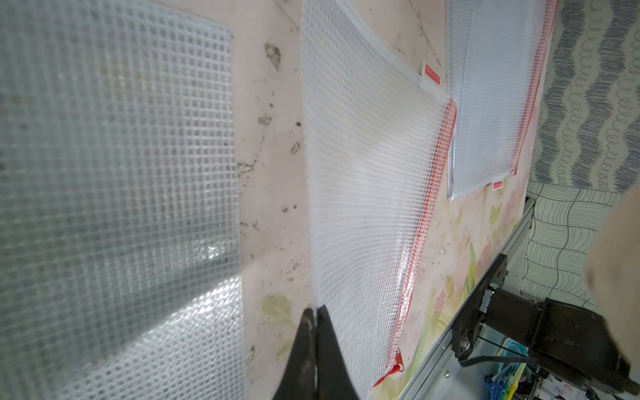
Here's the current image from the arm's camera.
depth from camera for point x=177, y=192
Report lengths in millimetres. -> 88 mm
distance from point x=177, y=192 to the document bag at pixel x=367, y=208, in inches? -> 4.2 in
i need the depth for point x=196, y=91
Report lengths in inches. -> 3.4 in
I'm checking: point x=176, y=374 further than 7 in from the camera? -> No
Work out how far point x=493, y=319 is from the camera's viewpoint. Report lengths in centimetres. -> 35.2 cm
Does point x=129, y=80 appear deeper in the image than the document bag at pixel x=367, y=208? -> No
